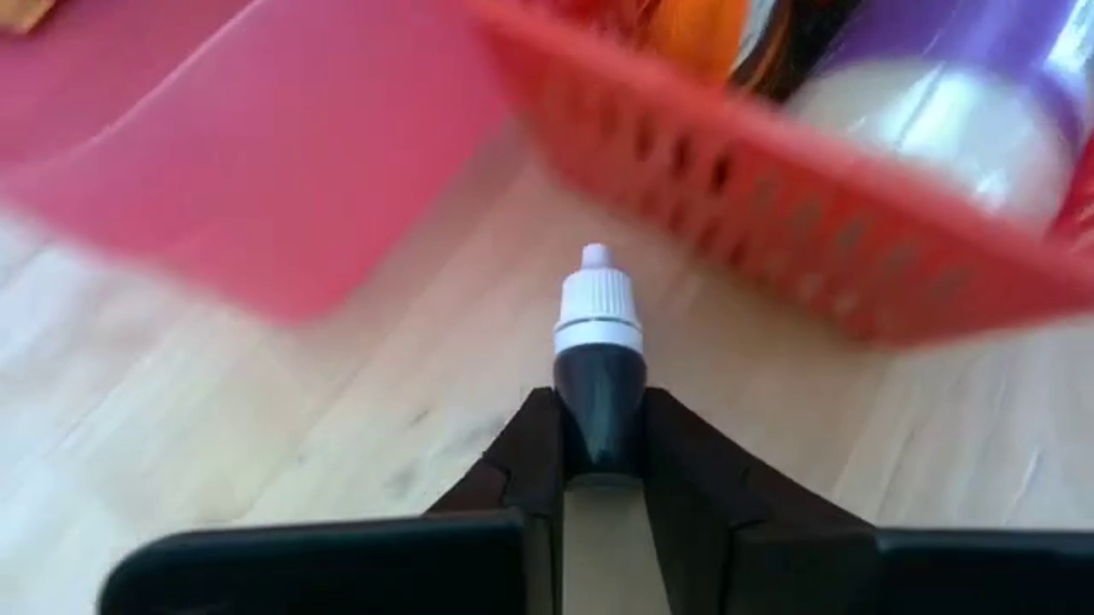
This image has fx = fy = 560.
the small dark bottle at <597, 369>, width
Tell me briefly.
Measured across, the small dark bottle at <597, 369> comes to 1.4 cm.
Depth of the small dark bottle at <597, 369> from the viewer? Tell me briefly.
The small dark bottle at <597, 369> sits 8.8 cm from the camera.
